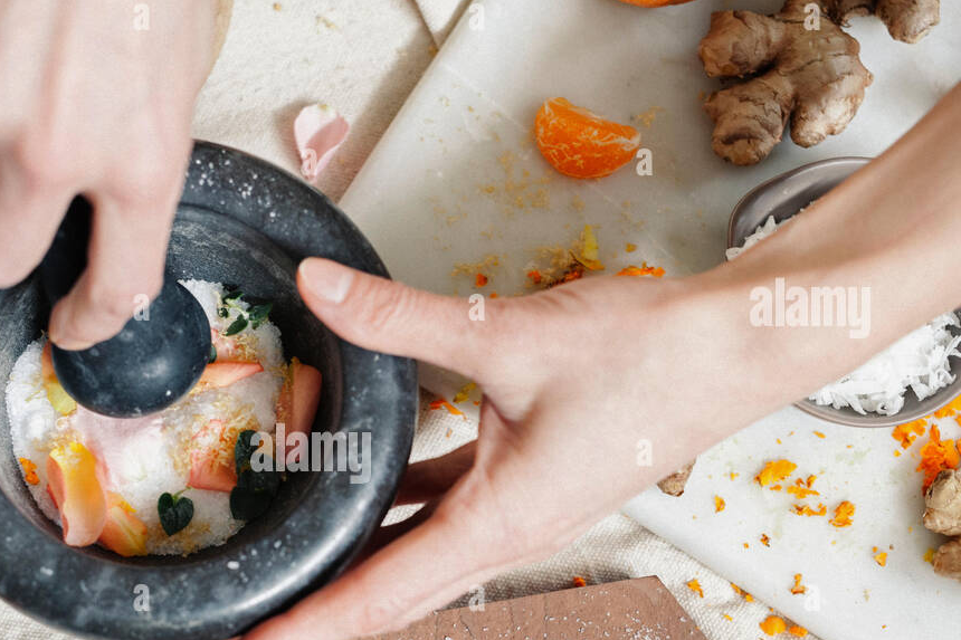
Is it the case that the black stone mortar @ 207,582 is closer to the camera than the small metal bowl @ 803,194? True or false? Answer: True
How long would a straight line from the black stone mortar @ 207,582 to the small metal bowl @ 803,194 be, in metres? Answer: It comes to 0.270 metres.
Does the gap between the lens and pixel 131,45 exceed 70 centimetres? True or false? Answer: False
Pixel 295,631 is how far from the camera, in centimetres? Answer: That's 38.0 centimetres.
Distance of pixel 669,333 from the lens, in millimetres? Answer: About 385 millimetres from the camera.
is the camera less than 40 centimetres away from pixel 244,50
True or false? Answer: False
